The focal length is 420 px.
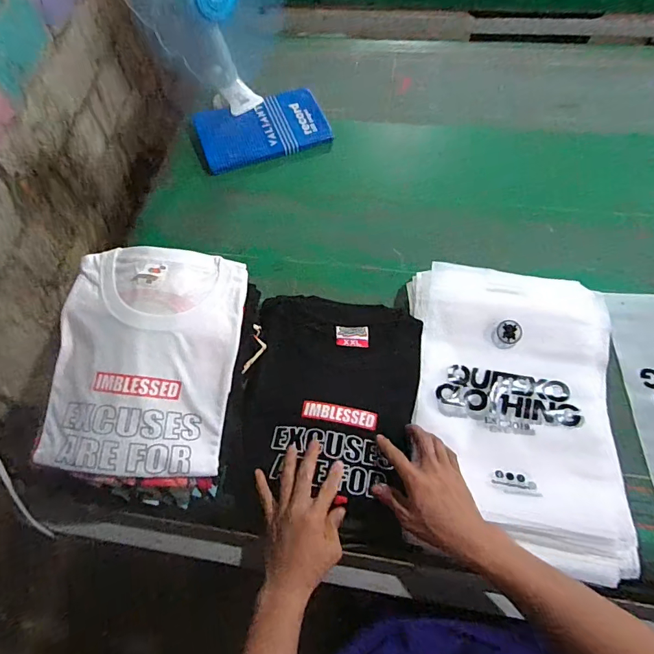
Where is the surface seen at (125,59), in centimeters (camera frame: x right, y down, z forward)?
(-102.5, -135.8, 203.6)

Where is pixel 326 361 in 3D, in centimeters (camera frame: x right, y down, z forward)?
(-0.2, 5.1, 64.6)

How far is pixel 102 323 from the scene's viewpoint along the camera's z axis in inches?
20.02

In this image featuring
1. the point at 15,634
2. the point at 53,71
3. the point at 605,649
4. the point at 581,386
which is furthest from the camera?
the point at 53,71

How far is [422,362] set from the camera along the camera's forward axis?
0.655m

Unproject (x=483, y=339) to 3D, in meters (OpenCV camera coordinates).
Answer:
(0.241, 0.018, 0.672)

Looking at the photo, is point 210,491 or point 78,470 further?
point 210,491

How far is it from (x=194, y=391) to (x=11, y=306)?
3.786 feet

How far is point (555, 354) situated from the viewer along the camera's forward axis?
0.656m

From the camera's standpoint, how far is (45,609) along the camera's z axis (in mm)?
1342

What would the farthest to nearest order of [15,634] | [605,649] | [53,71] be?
1. [53,71]
2. [15,634]
3. [605,649]

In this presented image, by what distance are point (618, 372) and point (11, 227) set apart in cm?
169.3

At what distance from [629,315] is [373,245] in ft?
1.429

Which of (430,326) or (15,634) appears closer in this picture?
(430,326)

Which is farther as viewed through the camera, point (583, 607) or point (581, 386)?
point (581, 386)

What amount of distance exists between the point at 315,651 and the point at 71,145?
74.13 inches

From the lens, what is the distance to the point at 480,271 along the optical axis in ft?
2.269

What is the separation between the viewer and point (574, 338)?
0.657 m

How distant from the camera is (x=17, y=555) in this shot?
130.8 cm

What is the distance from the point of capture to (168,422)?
1.673 ft

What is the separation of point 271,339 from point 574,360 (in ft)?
1.491

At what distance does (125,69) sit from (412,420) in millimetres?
2339

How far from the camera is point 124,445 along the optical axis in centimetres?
48.9
